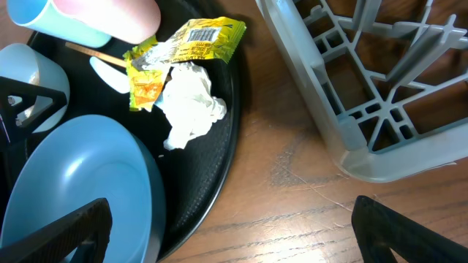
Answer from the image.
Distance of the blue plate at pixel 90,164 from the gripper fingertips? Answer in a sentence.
Measured at the fingertips, my distance to the blue plate at pixel 90,164 is 249 millimeters.

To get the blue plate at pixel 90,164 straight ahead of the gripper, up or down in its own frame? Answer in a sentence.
To aim directly at the blue plate at pixel 90,164, the end effector must shift, in its own frame, down.

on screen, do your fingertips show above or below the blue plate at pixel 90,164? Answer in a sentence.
The fingertips appear below the blue plate at pixel 90,164 in the shot.

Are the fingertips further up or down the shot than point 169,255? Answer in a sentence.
The fingertips are further up in the shot.

